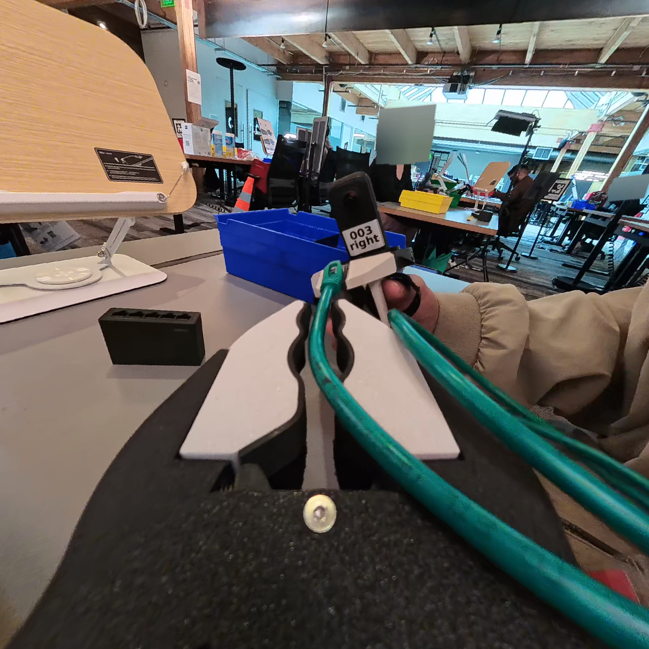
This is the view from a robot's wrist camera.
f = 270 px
3D dist the spot at pixel x=328, y=176 to the spot at pixel x=606, y=288 - 3.37 metres
the spot at pixel x=606, y=288 distance from lens - 3.03 metres
the spot at pixel x=638, y=38 depth estimate - 4.10 metres
estimated depth of the spot at pixel x=328, y=176 - 3.21 metres
depth of the spot at pixel x=302, y=203 - 3.36 metres
the spot at pixel x=79, y=301 distance to camera - 0.36 metres
the spot at pixel x=421, y=307 distance from lens - 0.27 metres
lens-to-spot at pixel x=498, y=471 distance - 0.06 metres
